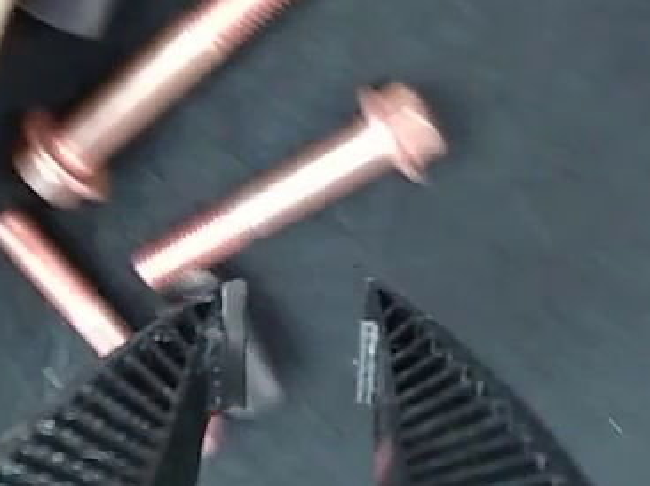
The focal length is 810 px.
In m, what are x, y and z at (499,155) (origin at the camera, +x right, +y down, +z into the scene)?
(0.037, -0.019, 0.173)

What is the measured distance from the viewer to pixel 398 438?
98 mm

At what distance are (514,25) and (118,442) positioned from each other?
0.358 feet

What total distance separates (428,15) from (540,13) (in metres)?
0.022

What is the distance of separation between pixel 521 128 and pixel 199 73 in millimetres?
68

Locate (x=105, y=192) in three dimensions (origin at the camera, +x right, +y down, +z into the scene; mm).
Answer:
(-47, -11, 170)

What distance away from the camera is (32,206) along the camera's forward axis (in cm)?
17.2

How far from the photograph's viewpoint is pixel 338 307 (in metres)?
0.191

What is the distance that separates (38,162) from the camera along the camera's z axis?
15.7 cm

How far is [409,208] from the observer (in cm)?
17.8

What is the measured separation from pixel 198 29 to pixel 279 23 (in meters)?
0.016

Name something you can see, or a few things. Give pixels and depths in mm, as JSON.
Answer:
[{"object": "bolt", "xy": [290, 192], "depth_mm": 168}]

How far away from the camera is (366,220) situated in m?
0.178

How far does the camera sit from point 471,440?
9.9 centimetres

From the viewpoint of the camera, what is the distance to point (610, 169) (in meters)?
0.178
